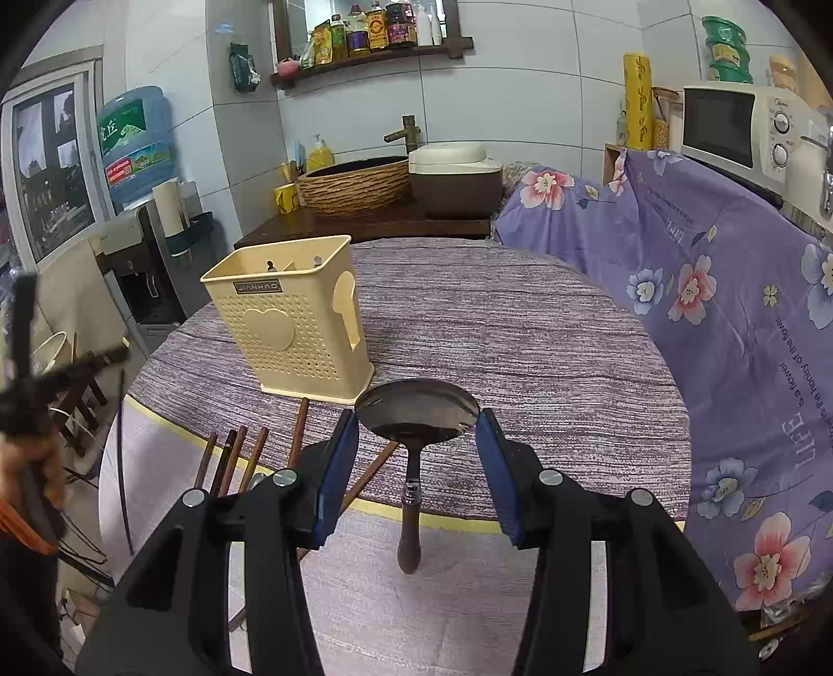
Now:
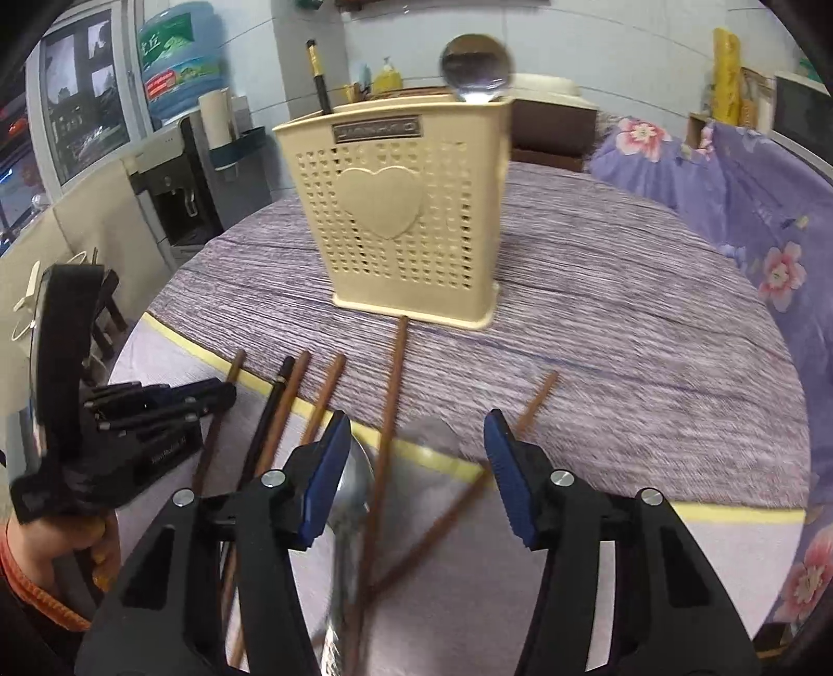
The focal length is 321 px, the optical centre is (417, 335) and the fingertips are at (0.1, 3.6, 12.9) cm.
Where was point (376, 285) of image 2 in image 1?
[283, 378]
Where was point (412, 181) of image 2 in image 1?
[284, 317]
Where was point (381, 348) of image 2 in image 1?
[290, 421]
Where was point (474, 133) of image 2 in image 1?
[309, 289]
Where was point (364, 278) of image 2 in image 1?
[275, 373]
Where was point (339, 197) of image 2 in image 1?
[247, 325]
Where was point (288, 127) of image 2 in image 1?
[210, 280]
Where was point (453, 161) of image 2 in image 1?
[302, 306]
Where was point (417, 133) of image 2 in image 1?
[279, 290]
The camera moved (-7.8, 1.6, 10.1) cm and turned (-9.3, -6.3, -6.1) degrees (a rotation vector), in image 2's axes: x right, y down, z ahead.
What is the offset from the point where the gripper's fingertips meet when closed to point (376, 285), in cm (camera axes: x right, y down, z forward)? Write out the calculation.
Same point in image 1: (283, 378)
Lens distortion: too large to triangulate
Depth by eye ≈ 23.6 cm
Right of the camera ≈ -3.1 cm
Down from the camera ≈ -3.8 cm
From the fingertips = (right, down, depth) − fingertips = (-3.1, -3.8, 23.6) − (0.1, 3.6, 12.9) = (-3.2, -7.4, 10.7) cm
Between the fingers? no
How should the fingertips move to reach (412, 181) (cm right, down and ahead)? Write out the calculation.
Same point in image 1: (284, 317)
Lens distortion: too large to triangulate
Depth by eye ≈ 16.1 cm
Right of the camera ≈ -0.3 cm
Down from the camera ≈ -8.5 cm
From the fingertips = (right, down, depth) − fingertips = (-0.3, -8.5, 16.1) − (0.1, 3.6, 12.9) = (-0.4, -12.1, 3.2) cm
Between the fingers? no
